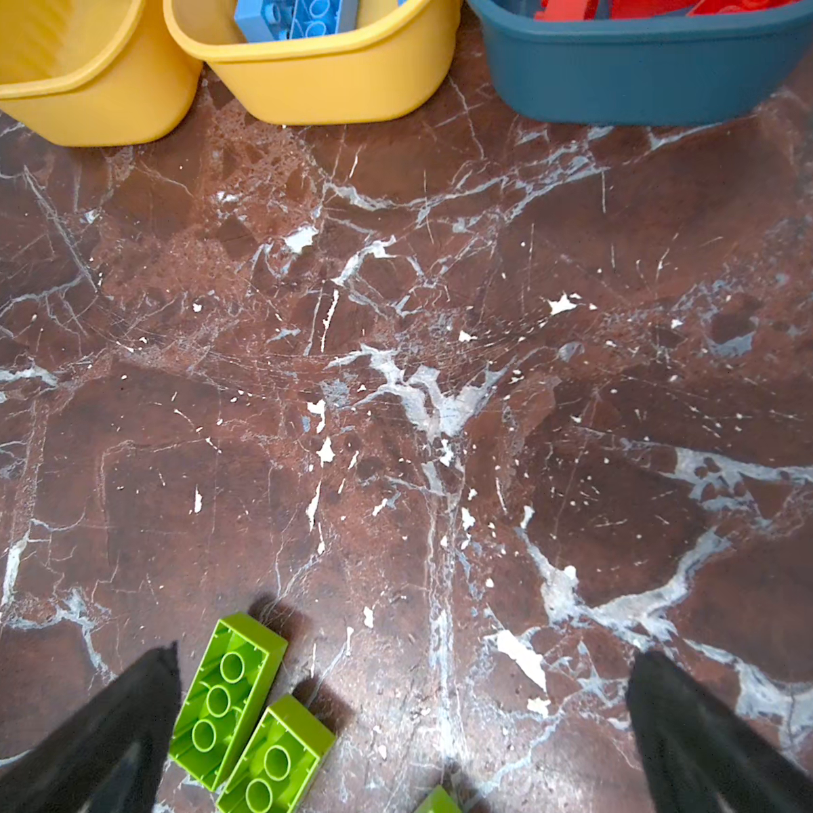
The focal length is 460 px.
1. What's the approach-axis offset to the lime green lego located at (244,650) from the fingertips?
8.9cm more.
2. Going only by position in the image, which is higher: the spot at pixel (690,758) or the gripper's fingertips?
The gripper's fingertips are higher in the image.
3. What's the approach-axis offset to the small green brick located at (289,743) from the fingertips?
6.2cm more.
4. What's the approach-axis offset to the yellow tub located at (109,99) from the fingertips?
27.1cm more.
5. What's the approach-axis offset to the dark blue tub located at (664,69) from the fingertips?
16.8cm more.
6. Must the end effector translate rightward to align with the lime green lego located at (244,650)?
No
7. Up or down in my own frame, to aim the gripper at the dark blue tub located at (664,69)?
It's up.
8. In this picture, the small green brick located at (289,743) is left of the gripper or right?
I'm going with left.
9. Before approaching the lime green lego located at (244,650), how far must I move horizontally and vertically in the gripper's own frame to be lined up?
Move 7.2cm left and 11.1cm down.
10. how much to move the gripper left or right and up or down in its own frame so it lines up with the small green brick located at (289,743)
Shift 4.7cm left and 13.4cm down.
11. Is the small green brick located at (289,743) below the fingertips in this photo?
Yes.
